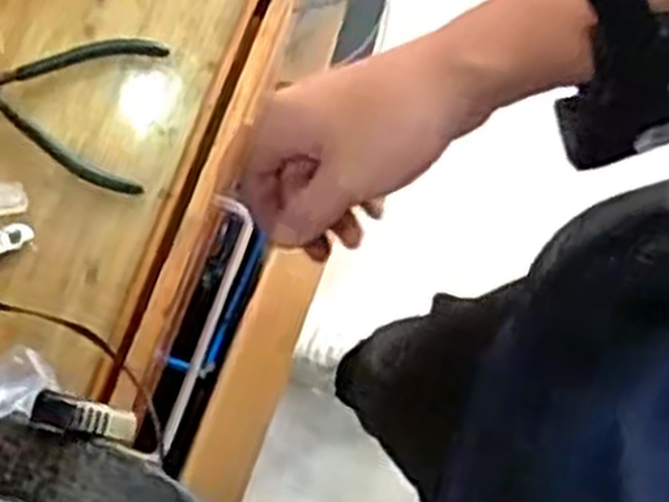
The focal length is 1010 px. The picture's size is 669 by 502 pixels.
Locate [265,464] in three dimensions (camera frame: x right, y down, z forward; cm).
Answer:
(-9.4, 27.2, 135.3)

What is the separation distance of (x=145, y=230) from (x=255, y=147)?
0.576 ft

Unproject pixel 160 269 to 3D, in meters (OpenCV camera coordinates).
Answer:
(-0.114, 0.012, 0.657)

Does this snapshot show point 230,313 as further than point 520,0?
Yes

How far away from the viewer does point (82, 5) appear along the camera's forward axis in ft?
2.172

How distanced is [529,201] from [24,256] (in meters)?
0.722

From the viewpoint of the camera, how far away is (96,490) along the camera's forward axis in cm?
26.5

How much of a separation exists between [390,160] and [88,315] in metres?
0.264

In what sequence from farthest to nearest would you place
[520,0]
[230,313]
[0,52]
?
[230,313]
[0,52]
[520,0]

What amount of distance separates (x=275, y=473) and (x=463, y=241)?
391 mm

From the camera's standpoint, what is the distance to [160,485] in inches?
10.60

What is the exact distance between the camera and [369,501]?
1378mm

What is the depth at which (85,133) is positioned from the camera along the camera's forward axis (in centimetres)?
63.8

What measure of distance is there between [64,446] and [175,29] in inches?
17.37

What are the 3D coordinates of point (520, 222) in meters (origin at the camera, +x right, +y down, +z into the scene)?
(0.212, -0.036, 1.224)

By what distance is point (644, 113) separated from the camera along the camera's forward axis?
17.92 inches

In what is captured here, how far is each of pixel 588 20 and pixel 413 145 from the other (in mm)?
86

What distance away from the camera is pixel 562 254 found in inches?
20.00

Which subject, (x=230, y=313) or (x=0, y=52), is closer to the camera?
(x=0, y=52)

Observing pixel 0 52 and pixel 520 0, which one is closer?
pixel 520 0

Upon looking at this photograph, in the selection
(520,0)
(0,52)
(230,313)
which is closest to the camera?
(520,0)

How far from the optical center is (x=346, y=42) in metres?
1.124

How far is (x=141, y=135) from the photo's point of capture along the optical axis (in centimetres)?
64.5
